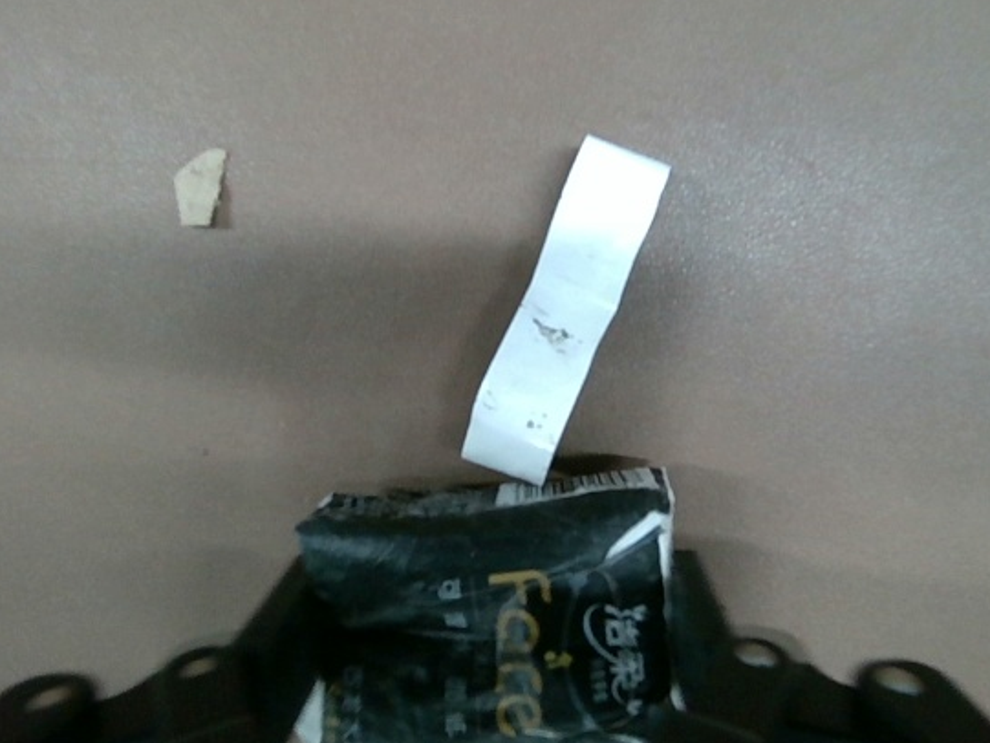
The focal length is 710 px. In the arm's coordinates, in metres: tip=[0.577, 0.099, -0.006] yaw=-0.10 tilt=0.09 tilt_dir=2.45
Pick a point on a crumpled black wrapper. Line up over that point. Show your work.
Crumpled black wrapper: pixel (505, 610)
Where the gripper would land: (497, 577)
Error right in the image ≈ 0.006 m
Error up in the image ≈ 0.007 m (as if seen from straight overhead; perspective puts the point's pixel below the landing spot)
Image right, in the arm's axes = (cos(yaw), sin(yaw)) = (cos(-0.10), sin(-0.10)) = (0.995, -0.100)
Image up, in the arm's axes = (-sin(yaw), cos(yaw)) = (0.100, 0.995)
Move = error right × image right + error up × image up = 0.006 × (0.995, -0.100) + 0.007 × (0.100, 0.995) = (0.007, 0.006) m
Goal = tip + move = (0.577, 0.099) + (0.007, 0.006) = (0.584, 0.105) m
Distance to move = √(0.007² + 0.006²) = 0.009 m
Lined up before moving (within 0.02 m)? 0.009 < 0.02, so yes
